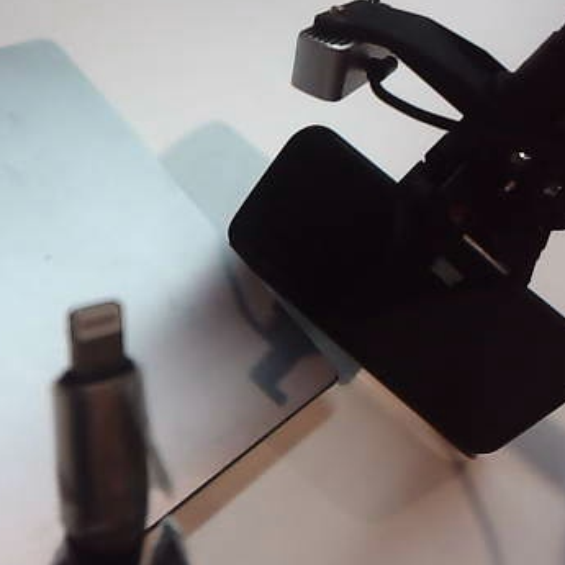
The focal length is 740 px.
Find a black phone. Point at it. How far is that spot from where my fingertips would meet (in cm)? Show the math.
Where the fingertips would meet: at (124, 552), depth ≈ 9.5 cm
Black phone: at (454, 334), depth ≈ 32.1 cm
Ahead = object depth − fingertip depth = 32.1 − 9.5 = 22.6 cm
Right of the fingertips ≈ 12.0 cm
Down from the fingertips ≈ -0.3 cm
Total distance = √(ahead² + right² + down²) = √(22.6² + 12.0² + (-0.3)²) = 25.6 cm
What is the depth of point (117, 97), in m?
0.411
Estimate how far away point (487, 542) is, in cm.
32.6
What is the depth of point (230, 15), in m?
0.501
